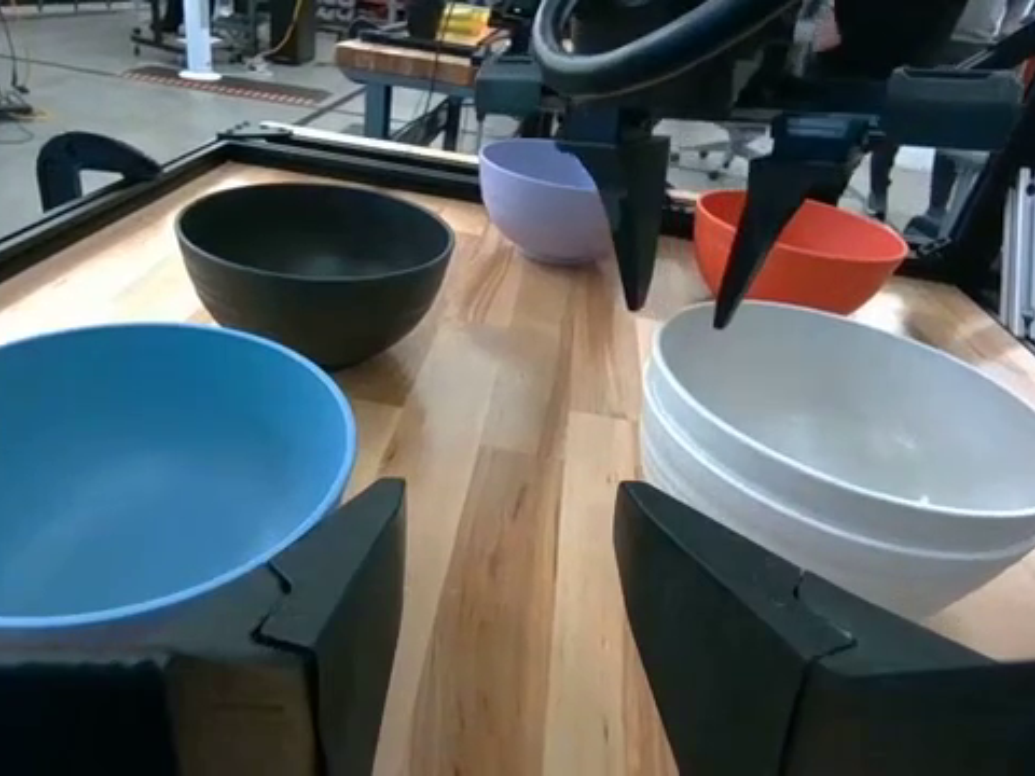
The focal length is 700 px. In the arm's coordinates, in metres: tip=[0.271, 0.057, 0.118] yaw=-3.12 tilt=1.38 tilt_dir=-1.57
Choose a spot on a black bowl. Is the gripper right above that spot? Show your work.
Black bowl: pixel (318, 259)
Where the gripper would land: below the picture
Offset right in the picture ≈ -0.091 m
Offset up in the picture ≈ 0.337 m
Picture right, in the arm's axes = (cos(yaw), sin(yaw)) = (cos(-3.12), sin(-3.12)) = (-1.000, -0.022)
Picture up, in the arm's axes = (-sin(yaw), cos(yaw)) = (0.022, -1.000)
Move = offset right × picture right + offset up × picture up = -0.091 × (-1.000, -0.022) + 0.337 × (0.022, -1.000) = (0.098, -0.335) m
New position = tip + move = (0.271, 0.057) + (0.098, -0.335) = (0.369, -0.278) m
Distance to move = √(0.098² + (-0.335)²) = 0.349 m
Lined up (within 0.02 m)? 0.349 ≥ 0.02, so no
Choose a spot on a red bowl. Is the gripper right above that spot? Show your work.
Red bowl: pixel (839, 281)
Where the gripper would land: below the picture
Offset right in the picture ≈ 0.251 m
Offset up in the picture ≈ 0.351 m
Picture right, in the arm's axes = (cos(yaw), sin(yaw)) = (cos(-3.12), sin(-3.12)) = (-1.000, -0.022)
Picture up, in the arm's axes = (-sin(yaw), cos(yaw)) = (0.022, -1.000)
Move = offset right × picture right + offset up × picture up = 0.251 × (-1.000, -0.022) + 0.351 × (0.022, -1.000) = (-0.243, -0.357) m
New position = tip + move = (0.271, 0.057) + (-0.243, -0.357) = (0.028, -0.300) m
Distance to move = √((-0.243)² + (-0.357)²) = 0.432 m
Lined up (within 0.02 m)? 0.432 ≥ 0.02, so no
